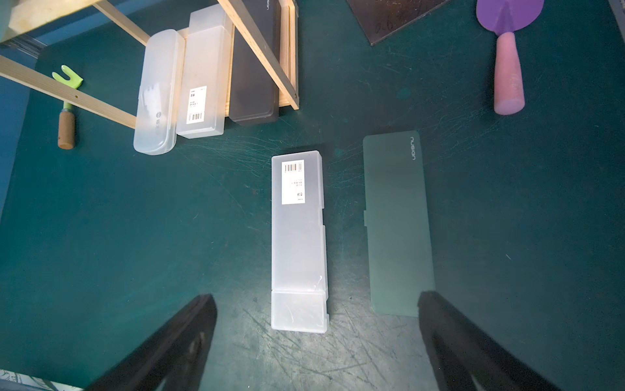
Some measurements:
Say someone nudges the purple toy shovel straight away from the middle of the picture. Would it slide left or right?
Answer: right
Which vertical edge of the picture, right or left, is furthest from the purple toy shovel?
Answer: left
